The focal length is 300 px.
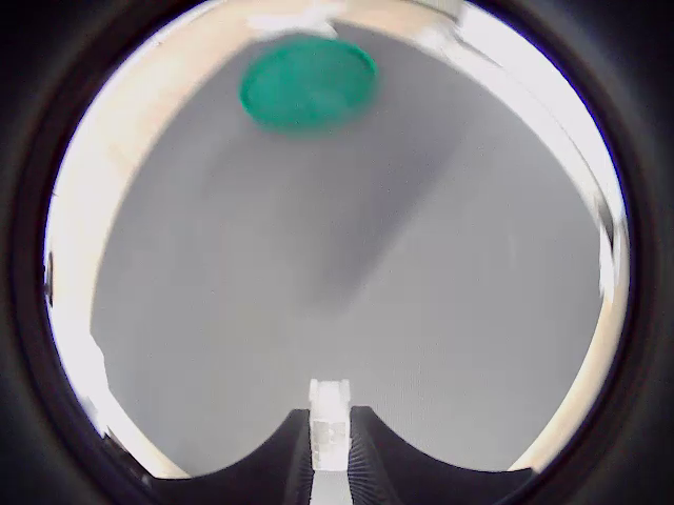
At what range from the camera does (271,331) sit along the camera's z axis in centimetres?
13.9

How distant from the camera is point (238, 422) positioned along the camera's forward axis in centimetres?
13.5

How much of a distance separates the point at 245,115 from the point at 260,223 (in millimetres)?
71

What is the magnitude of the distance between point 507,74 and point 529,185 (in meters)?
0.164

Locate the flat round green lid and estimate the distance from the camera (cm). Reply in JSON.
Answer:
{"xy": [306, 84], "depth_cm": 14.6}

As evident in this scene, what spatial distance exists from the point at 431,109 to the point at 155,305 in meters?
0.202

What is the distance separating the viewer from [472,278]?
139mm

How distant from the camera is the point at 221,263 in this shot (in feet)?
0.467

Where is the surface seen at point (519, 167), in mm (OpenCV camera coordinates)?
(114, -59, 142)

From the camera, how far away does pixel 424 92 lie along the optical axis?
0.478ft

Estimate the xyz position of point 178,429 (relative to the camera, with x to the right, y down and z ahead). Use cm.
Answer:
(-11.5, 12.1, 13.4)

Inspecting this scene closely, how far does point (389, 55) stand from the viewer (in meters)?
0.149

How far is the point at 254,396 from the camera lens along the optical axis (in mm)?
137

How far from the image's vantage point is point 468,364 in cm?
13.6

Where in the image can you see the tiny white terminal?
(328, 418)

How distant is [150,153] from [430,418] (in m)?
0.252
